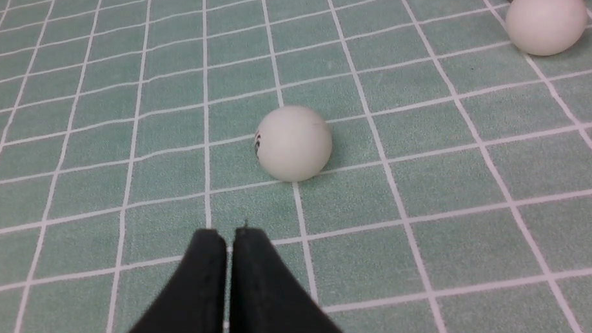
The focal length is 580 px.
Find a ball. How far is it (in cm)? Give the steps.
Pixel: (291, 139)
Edges: (254, 143), (331, 143)
Span in pixels = 331 - 254 = 77 px
True span ~ 4.0 cm
Depth = focal length * true span / span in pixels = 580 * 4.0 / 77 = 30.1 cm
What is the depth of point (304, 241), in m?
0.279
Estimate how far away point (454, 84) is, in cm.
33.2
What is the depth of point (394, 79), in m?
0.347
